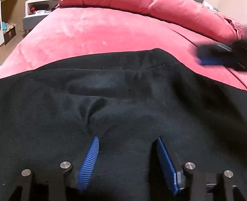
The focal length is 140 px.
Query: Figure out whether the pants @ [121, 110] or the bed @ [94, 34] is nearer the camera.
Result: pants
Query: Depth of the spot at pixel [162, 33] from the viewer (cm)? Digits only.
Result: 40.7
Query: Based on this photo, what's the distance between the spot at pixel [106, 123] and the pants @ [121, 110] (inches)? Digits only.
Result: 0.8
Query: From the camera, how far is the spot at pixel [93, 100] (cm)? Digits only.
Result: 14.0
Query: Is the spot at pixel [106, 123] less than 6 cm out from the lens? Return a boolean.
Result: false
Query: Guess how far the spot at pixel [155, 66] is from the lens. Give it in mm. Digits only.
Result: 182
